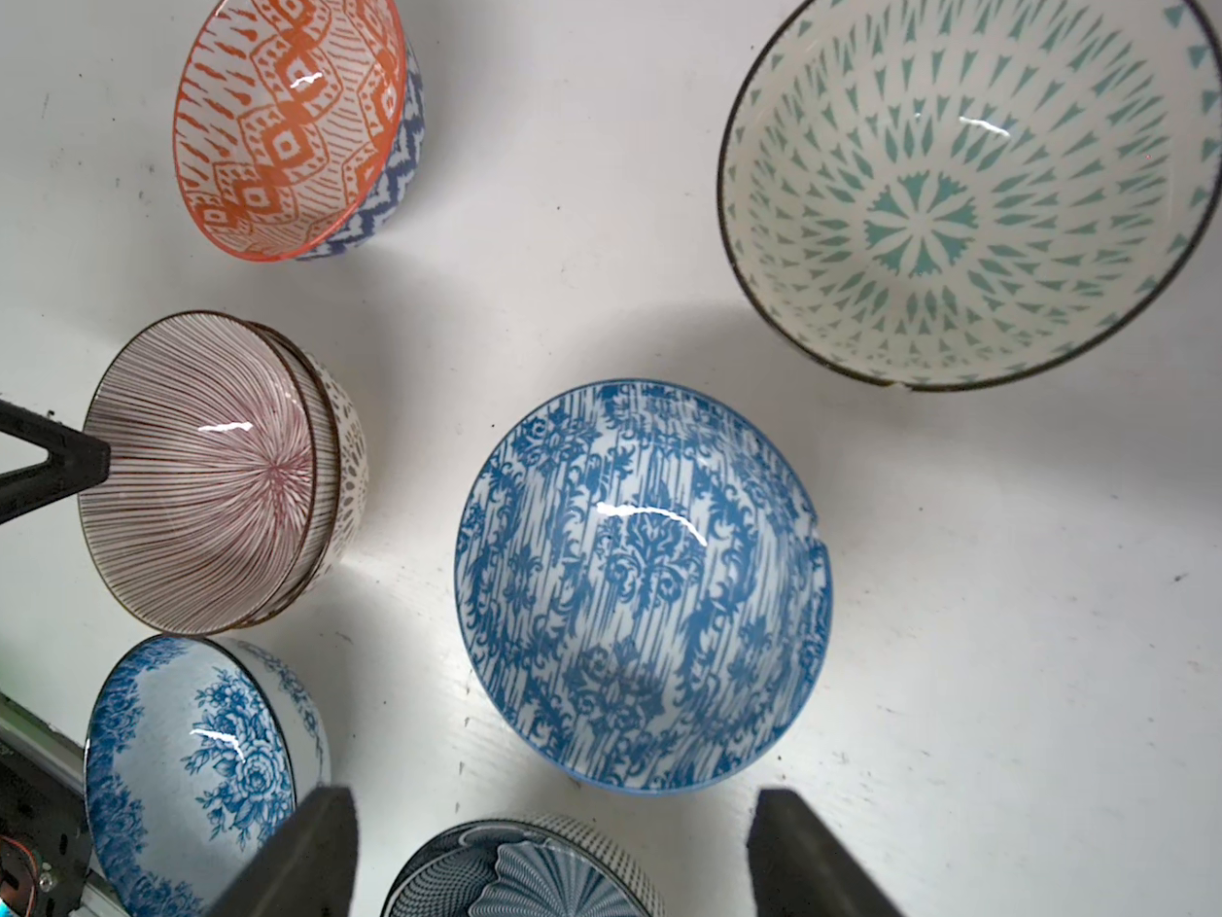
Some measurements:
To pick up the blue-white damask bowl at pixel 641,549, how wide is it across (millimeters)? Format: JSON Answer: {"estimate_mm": 117}
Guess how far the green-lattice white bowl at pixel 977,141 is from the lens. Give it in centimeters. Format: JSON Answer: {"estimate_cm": 21}
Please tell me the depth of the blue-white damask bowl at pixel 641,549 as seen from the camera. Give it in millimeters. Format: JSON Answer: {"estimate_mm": 246}
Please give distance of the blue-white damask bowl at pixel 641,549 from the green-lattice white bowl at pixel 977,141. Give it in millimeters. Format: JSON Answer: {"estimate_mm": 169}
